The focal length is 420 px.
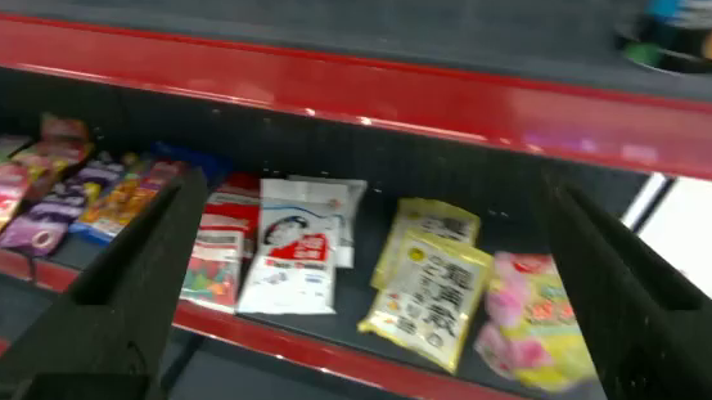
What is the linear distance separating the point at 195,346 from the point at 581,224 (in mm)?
1005

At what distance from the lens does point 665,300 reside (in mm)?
87

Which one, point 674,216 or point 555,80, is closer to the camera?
point 555,80

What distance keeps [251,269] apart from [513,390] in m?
0.381

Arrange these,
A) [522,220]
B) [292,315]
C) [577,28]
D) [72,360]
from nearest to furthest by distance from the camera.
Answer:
[72,360], [577,28], [292,315], [522,220]

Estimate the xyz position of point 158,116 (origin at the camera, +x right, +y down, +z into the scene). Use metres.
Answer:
(-0.371, -0.157, 0.775)

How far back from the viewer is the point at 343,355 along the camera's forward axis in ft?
1.875

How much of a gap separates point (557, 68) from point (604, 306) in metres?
0.188

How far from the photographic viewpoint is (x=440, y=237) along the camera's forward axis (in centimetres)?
66.6

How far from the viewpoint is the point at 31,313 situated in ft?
3.327

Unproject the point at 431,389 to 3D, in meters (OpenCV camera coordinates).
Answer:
(0.098, 0.248, 0.562)

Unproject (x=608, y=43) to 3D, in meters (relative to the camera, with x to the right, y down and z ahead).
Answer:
(0.155, -0.097, 0.268)

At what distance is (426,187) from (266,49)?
51.2 centimetres

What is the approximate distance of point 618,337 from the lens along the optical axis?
8.9cm

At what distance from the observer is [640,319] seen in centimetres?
8.1

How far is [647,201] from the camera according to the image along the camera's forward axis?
0.663 m

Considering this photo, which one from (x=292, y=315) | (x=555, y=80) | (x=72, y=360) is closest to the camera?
(x=72, y=360)

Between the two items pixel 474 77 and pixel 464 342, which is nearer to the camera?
pixel 474 77

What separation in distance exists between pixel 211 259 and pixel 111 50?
38.8 cm

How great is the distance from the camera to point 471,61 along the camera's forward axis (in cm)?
24.9

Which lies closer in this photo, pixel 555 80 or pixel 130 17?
pixel 555 80

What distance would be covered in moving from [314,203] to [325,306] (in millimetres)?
164

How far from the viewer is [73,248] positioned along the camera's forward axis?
0.663m
